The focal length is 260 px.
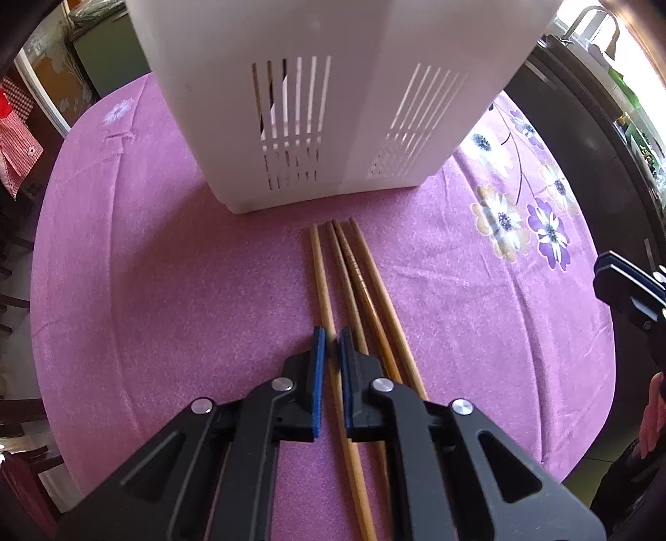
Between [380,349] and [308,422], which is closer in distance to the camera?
[308,422]

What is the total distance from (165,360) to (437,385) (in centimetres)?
15.7

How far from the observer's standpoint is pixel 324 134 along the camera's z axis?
0.303ft

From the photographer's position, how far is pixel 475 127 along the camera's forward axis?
0.193 metres

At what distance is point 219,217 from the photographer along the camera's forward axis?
142 millimetres

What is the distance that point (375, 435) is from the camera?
0.068 m

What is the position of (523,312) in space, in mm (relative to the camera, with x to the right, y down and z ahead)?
(142, 29, 148)

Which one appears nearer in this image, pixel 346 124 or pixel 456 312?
pixel 346 124

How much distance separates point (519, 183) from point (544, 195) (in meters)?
0.041

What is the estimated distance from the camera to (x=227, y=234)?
0.457 feet

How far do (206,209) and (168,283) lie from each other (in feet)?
0.168

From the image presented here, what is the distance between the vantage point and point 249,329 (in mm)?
127

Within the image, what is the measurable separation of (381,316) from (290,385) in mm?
72

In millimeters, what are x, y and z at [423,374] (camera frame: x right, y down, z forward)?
(53, 58, 130)

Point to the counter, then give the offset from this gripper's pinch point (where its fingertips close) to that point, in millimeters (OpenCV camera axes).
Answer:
(146, 291), offset (-110, -23, -6)

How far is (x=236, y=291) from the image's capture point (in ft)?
0.432

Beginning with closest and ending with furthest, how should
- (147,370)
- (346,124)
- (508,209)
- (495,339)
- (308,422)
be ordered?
(308,422) < (346,124) < (147,370) < (495,339) < (508,209)

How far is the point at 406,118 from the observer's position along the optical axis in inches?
3.54
